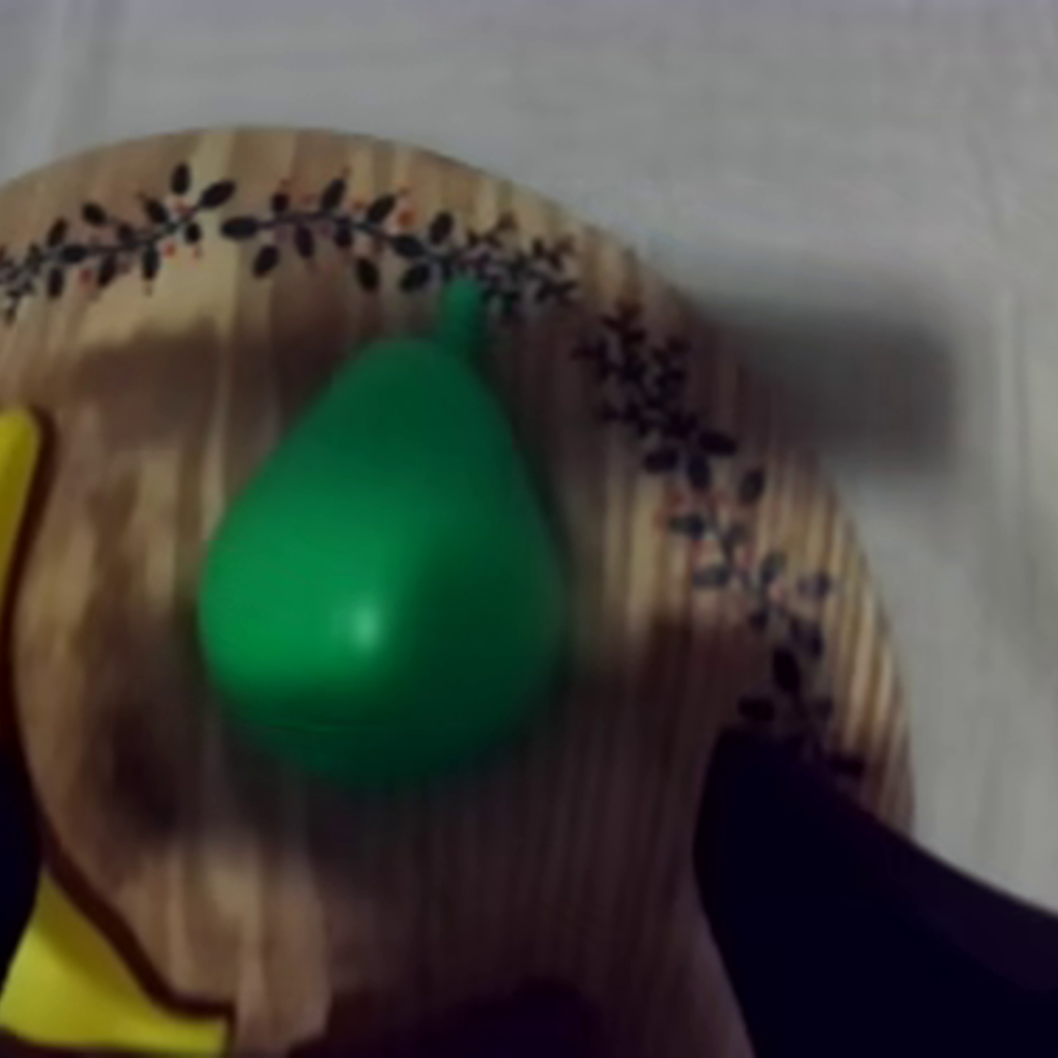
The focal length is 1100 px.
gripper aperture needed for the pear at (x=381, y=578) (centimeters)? 6.3 centimeters wide.
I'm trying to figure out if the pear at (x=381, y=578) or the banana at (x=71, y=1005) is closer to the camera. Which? That's the pear.
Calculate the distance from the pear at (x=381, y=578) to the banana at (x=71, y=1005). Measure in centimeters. Best guess: 11.9 centimeters.
